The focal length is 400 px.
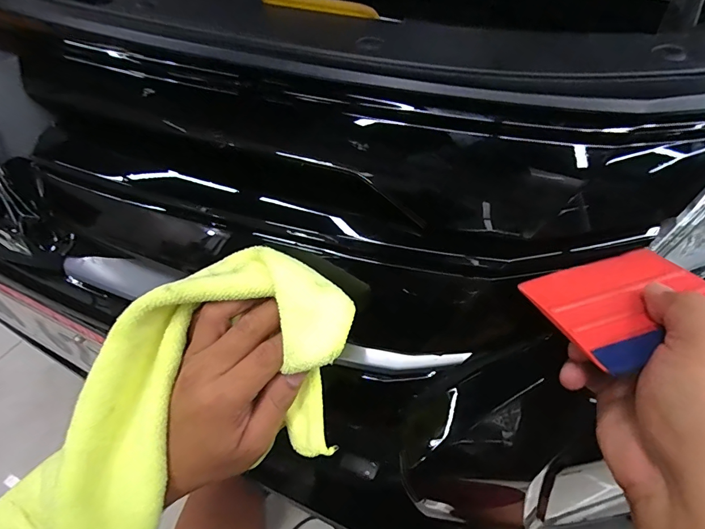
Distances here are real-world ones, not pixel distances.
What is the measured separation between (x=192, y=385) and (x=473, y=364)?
18.8 centimetres

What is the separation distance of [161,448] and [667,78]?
40.1 cm

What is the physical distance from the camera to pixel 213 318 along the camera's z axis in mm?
260

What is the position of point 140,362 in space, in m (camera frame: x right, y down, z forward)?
(-0.137, 0.064, 0.262)

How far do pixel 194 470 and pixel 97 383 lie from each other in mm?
81

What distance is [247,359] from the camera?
9.90 inches

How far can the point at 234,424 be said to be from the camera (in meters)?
0.245

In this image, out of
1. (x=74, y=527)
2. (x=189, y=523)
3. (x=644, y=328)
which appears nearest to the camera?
(x=644, y=328)

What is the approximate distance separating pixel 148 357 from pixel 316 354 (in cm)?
11.4

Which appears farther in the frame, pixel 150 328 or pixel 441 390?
pixel 441 390

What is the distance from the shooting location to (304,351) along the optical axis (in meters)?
0.240

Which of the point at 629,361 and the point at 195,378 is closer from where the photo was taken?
the point at 629,361

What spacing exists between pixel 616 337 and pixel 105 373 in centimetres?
29.4

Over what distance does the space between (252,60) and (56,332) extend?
36.5 centimetres

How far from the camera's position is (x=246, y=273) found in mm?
261

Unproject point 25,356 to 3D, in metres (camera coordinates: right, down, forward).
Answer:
(-1.037, 0.292, 1.299)

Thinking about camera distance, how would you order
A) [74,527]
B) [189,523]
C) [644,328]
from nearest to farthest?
[644,328], [74,527], [189,523]

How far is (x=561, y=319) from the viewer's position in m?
0.210

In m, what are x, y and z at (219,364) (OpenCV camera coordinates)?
(-0.083, 0.062, 0.250)

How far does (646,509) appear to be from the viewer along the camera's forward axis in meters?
0.172

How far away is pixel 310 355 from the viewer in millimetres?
240

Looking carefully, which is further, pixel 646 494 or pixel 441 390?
pixel 441 390

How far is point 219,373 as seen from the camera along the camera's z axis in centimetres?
24.9
